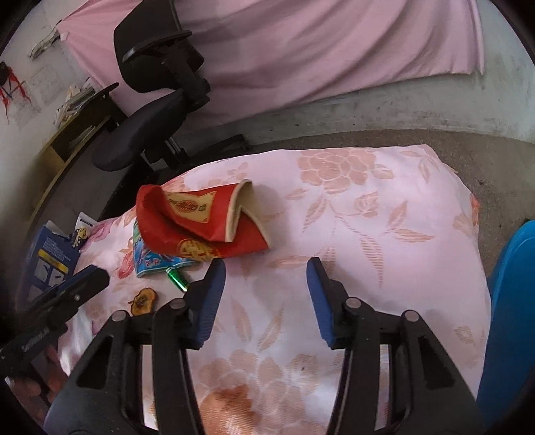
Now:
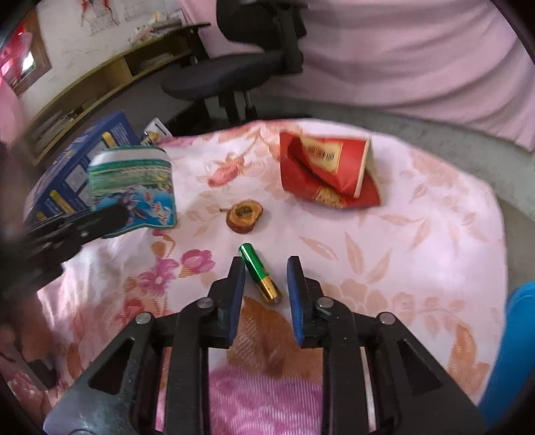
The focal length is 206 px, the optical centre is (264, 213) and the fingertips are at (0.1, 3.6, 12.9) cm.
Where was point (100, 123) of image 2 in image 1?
[35, 240]
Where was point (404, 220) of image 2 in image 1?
[298, 260]
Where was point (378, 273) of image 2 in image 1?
[269, 337]
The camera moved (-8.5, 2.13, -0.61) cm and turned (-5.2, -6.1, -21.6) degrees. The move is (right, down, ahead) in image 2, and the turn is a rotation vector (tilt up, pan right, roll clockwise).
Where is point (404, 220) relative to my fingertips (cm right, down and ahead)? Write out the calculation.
Match in image 1: (298, 260)
Lens distortion: too large to triangulate
Depth by eye: about 13.3 cm
Right of the camera: about 11.0 cm
Down from the camera: about 0.6 cm
From the fingertips = (right, down, depth) - fingertips = (11.0, 0.6, 13.3) - (0.1, 3.6, 12.9) = (10.9, -3.0, 0.4) cm
Between the fingers? no
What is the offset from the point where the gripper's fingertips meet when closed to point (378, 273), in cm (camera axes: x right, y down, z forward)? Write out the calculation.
Match in image 1: (269, 337)
Lens distortion: too large to triangulate
Depth by eye: about 11.5 cm
Right of the camera: about 7.4 cm
Down from the camera: about 3.9 cm
From the fingertips = (right, down, depth) - fingertips = (7.4, 3.9, 11.5) - (0.1, 3.6, 12.9) = (7.3, 0.3, -1.4) cm
Between the fingers? no
